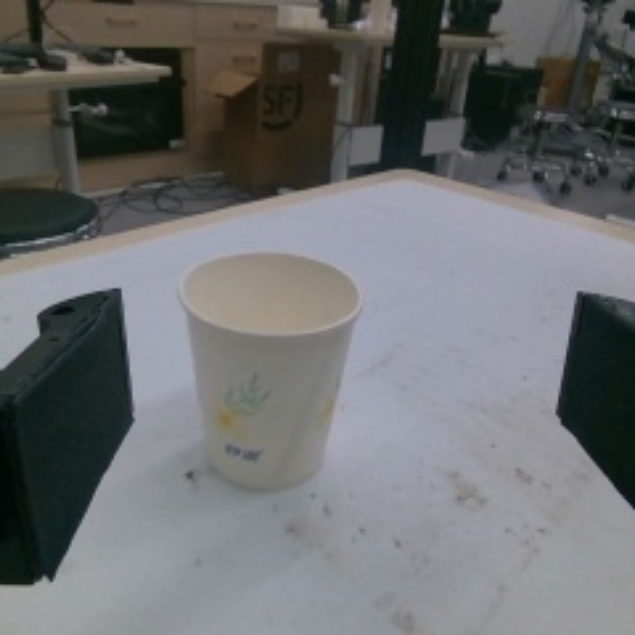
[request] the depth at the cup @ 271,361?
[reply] ~0.198 metres
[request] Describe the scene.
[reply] A pale paper cup with a small floral print stands on a white, slightly stained tabletop between two dark gripper fingers. Behind it is a cluttered room with desks, a cardboard box, cables on the floor, a round stool and wheeled chairs.
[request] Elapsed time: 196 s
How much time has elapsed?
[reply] 196 seconds have elapsed.
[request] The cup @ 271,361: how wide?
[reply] ~0.056 metres
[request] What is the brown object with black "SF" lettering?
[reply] A cardboard box
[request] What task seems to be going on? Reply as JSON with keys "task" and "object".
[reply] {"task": "apparently approaching to grasp", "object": "paper cup"}
